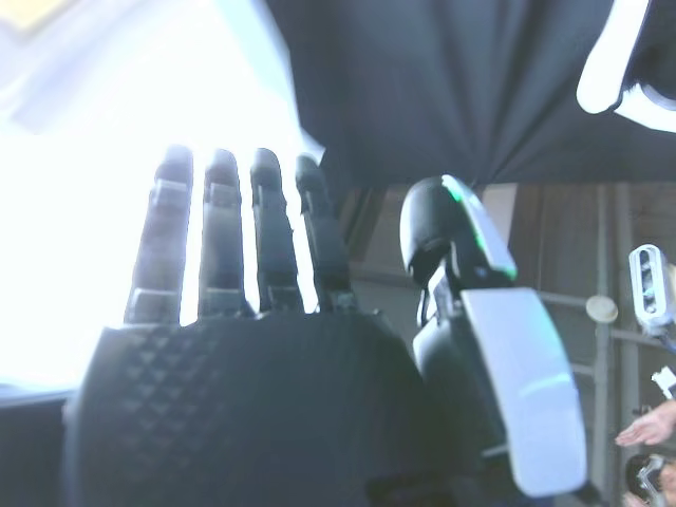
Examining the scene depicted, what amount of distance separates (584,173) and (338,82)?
0.698m

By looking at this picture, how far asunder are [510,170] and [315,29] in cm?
63.0

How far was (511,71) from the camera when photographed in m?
0.700

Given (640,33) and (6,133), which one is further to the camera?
(640,33)

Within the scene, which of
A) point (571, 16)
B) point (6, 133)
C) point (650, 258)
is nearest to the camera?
point (6, 133)

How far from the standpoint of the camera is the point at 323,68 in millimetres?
742

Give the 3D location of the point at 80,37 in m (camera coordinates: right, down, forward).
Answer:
(-0.085, -0.077, 0.104)

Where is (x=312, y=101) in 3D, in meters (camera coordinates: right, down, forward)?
(-0.067, -0.415, 0.812)

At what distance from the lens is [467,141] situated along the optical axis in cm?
87.8

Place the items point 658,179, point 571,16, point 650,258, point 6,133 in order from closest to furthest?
point 6,133 → point 650,258 → point 571,16 → point 658,179

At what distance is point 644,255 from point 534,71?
1.859 ft

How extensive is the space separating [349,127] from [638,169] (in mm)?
762

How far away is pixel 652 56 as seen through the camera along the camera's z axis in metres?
0.394

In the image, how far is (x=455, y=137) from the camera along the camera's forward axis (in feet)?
2.865

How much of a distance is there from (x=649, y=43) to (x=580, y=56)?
1.064ft

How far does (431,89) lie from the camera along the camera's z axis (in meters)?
0.764

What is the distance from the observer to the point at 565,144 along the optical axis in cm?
82.3

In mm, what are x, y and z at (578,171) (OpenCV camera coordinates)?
(647, -273, 885)

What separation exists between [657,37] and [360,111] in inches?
22.90

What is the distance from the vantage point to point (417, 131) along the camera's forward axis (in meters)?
0.875

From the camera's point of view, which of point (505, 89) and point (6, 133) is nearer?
point (6, 133)

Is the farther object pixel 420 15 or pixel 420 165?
pixel 420 165

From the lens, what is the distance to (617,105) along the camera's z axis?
0.445m
